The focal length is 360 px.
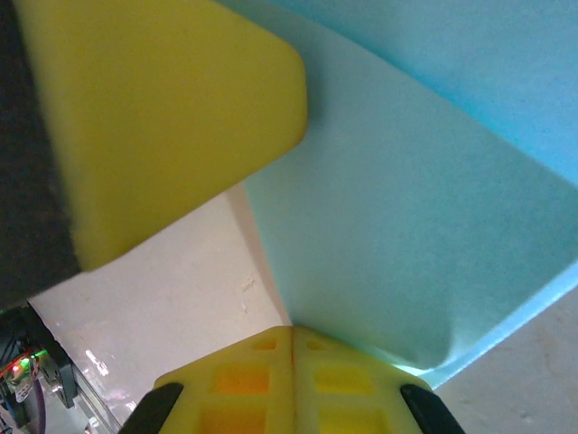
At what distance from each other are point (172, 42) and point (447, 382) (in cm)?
7.4

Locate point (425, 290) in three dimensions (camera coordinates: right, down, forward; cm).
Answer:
(2.6, 1.4, 6.6)

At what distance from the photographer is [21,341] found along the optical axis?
1.103 feet

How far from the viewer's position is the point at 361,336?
3.13 inches

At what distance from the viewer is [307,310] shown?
0.289ft

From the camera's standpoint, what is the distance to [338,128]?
0.219 ft

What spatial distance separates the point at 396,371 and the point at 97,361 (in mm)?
237

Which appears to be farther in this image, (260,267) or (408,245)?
(260,267)

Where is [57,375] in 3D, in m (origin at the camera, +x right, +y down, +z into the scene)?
(-0.201, 0.139, 0.307)

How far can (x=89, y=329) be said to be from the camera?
22.6 cm

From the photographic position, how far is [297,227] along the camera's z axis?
81 millimetres

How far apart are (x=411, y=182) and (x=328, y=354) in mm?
40

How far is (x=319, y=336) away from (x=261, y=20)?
6.9 centimetres

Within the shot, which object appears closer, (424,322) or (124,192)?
(124,192)

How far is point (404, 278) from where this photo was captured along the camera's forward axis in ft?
0.223

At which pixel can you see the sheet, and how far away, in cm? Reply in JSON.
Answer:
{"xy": [424, 208], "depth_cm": 6.1}

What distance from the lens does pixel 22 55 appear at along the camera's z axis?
32mm

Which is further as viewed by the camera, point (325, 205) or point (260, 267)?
point (260, 267)
